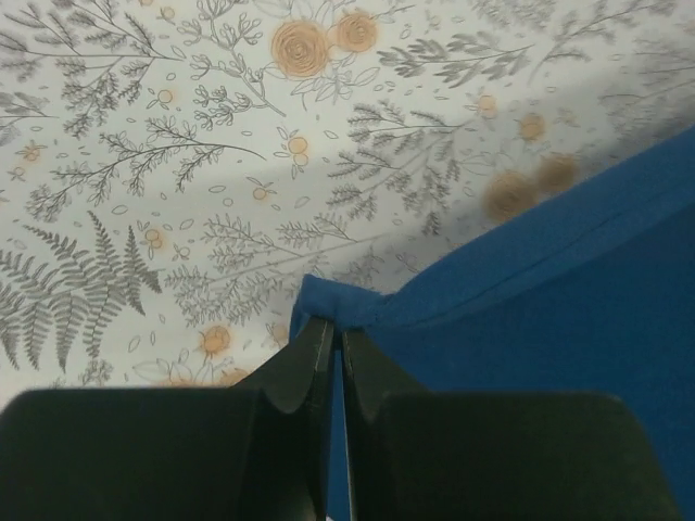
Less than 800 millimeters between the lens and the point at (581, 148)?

yes

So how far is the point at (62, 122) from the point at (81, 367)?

approx. 166 millimeters

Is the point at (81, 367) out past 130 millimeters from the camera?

yes

